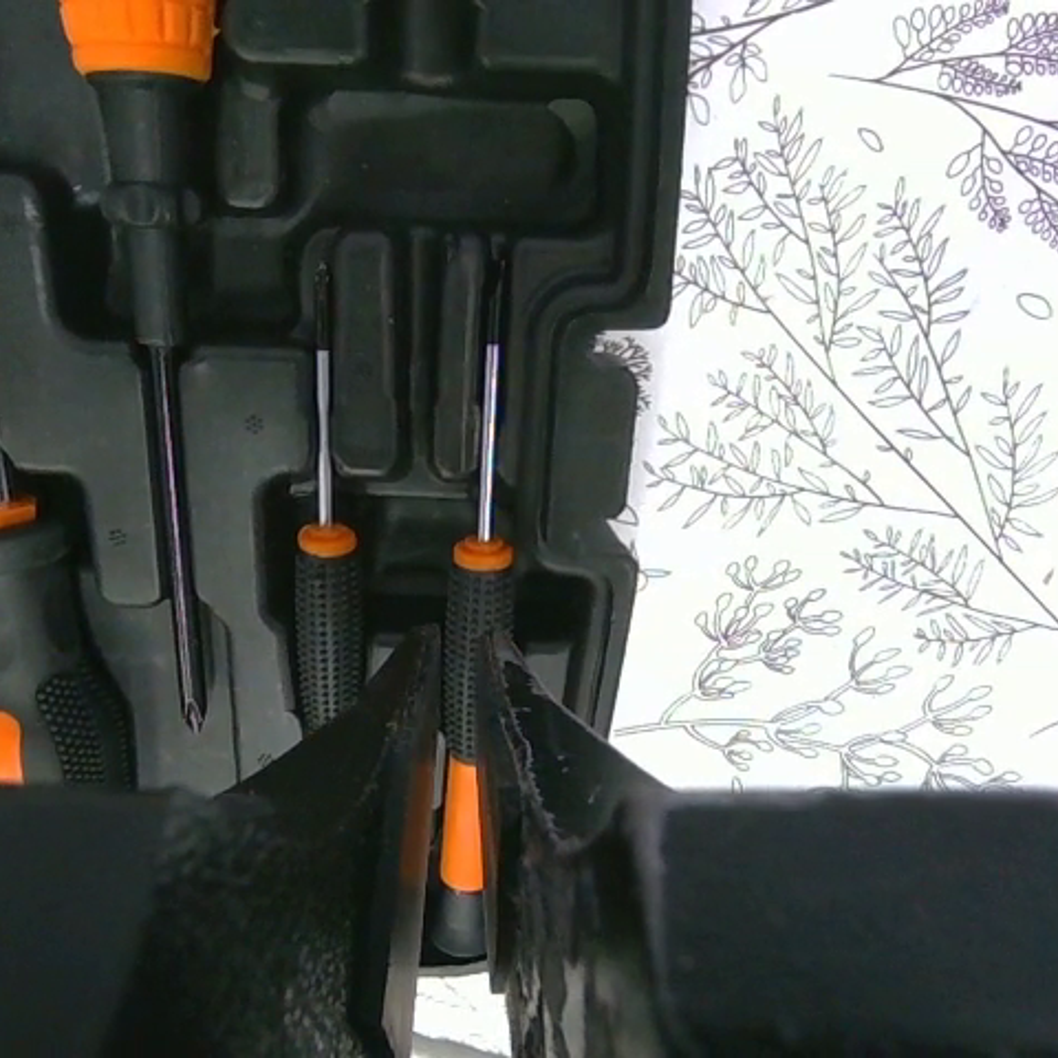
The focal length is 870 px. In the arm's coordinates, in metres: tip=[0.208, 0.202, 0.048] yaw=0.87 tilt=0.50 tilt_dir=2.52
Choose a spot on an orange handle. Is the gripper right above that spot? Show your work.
Orange handle: pixel (115, 34)
Spot straight below the gripper: (459, 607)
Error right in the picture ≈ -0.051 m
Error up in the picture ≈ 0.097 m
Picture right, in the arm's axes = (cos(yaw), sin(yaw)) = (cos(0.87), sin(0.87)) = (0.645, 0.764)
Picture up, in the arm's axes = (-sin(yaw), cos(yaw)) = (-0.764, 0.645)
Move = error right * picture right + error up * picture up = -0.051 * (0.645, 0.764) + 0.097 * (-0.764, 0.645) = (-0.107, 0.024) m
Target = tip + move = (0.208, 0.202) + (-0.107, 0.024) = (0.101, 0.226) m
Length of the move = sqrt((-0.107)^2 + 0.024^2) = 0.110 m
Lined up (within 0.02 m)? 0.110 >= 0.02, so no
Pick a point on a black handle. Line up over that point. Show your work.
Black handle: pixel (331, 651)
Spot straight below the gripper: (459, 607)
Error right in the picture ≈ -0.026 m
Error up in the picture ≈ -0.011 m
Picture right, in the arm's axes = (cos(yaw), sin(yaw)) = (cos(0.87), sin(0.87)) = (0.645, 0.764)
Picture up, in the arm's axes = (-sin(yaw), cos(yaw)) = (-0.764, 0.645)
Move = error right * picture right + error up * picture up = -0.026 * (0.645, 0.764) + (-0.011) * (-0.764, 0.645) = (-0.008, -0.027) m
Target = tip + move = (0.208, 0.202) + (-0.008, -0.027) = (0.200, 0.175) m
Length of the move = sqrt((-0.008)^2 + (-0.027)^2) = 0.028 m
Lined up already (within 0.02 m)? 0.028 >= 0.02, so no
